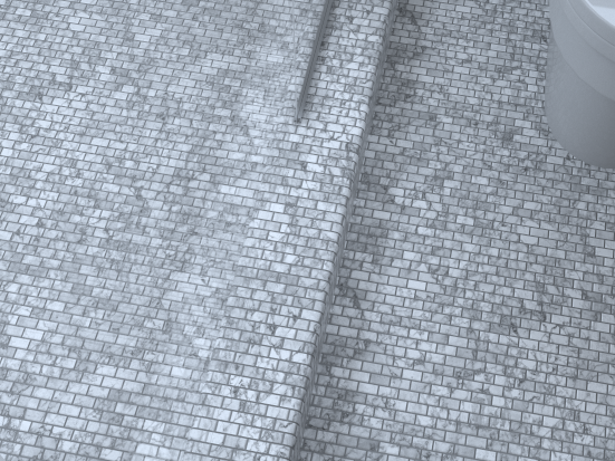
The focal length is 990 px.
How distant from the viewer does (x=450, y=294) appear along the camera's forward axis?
5.29 feet

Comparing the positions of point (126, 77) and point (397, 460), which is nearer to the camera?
point (397, 460)

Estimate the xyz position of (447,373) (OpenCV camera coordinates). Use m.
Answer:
(0.22, 0.22, 1.54)

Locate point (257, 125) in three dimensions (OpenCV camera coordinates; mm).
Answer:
(-103, -216, 2035)

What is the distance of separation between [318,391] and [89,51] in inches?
36.0

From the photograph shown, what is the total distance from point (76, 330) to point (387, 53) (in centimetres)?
77

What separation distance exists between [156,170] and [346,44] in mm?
416

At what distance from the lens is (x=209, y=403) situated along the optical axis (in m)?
1.82

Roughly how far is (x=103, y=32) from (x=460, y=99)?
75 cm

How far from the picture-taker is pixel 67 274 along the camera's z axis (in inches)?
72.0

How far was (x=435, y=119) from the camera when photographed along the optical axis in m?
1.80

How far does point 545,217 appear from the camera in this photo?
1.69m

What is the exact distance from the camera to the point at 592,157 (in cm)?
173

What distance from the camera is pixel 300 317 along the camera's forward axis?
148 centimetres

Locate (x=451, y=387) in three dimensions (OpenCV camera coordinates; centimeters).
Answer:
(22, 24, 153)

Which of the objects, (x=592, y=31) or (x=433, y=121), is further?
(x=433, y=121)

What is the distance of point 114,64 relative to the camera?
198 centimetres

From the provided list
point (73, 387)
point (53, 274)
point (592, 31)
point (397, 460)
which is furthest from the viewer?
point (53, 274)

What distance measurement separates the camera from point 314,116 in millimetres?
1673

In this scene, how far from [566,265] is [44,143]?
3.43ft

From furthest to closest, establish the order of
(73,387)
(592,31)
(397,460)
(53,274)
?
(53,274), (73,387), (397,460), (592,31)

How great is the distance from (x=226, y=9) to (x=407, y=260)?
0.71 metres
